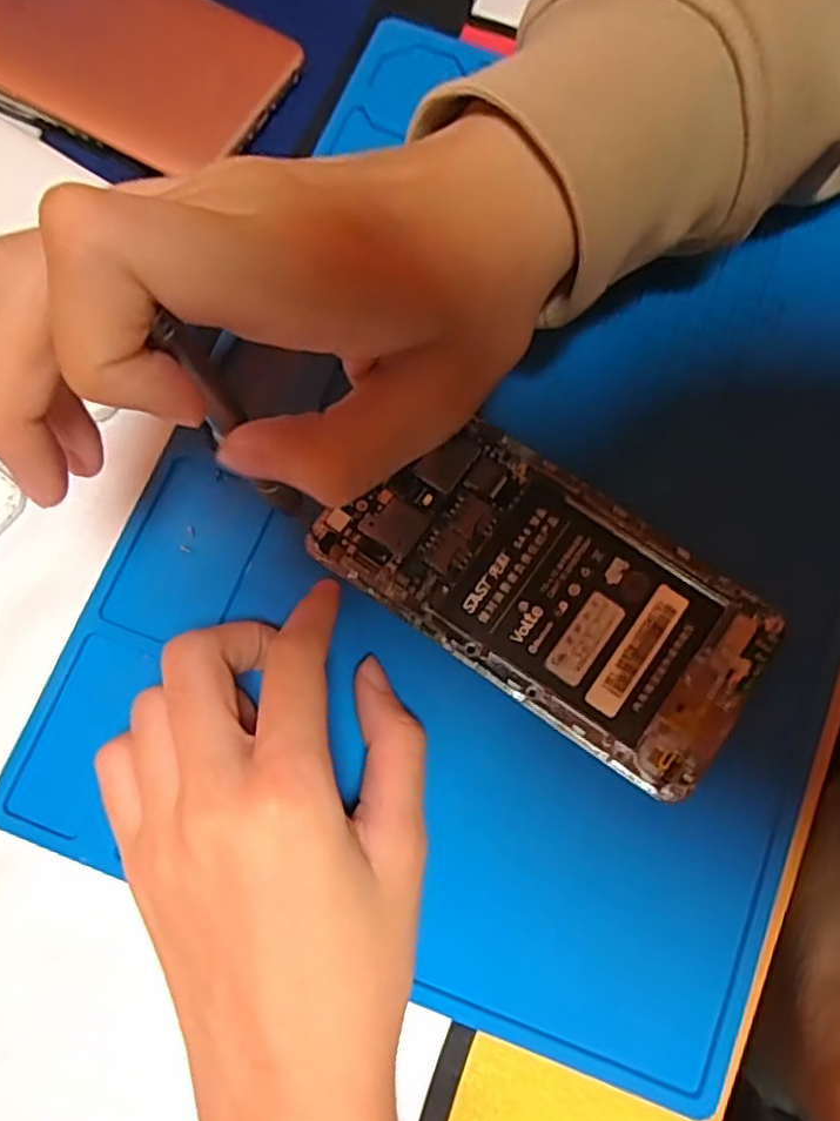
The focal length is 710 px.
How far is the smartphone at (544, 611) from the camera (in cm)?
22.2
